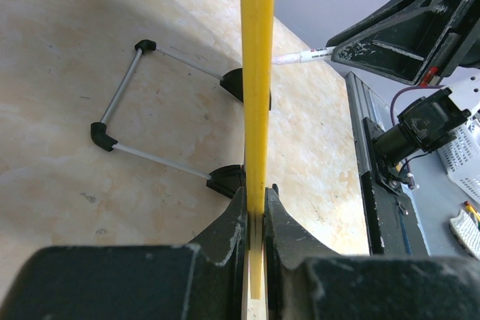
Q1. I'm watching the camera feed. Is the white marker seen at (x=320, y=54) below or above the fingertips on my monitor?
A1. In the camera image, the white marker seen at (x=320, y=54) is above the fingertips.

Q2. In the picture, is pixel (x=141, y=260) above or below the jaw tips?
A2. In the picture, pixel (x=141, y=260) is below the jaw tips.

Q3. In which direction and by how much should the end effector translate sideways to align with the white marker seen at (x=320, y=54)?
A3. Something like 56 mm to the right.

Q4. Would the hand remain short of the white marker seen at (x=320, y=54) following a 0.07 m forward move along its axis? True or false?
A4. True.

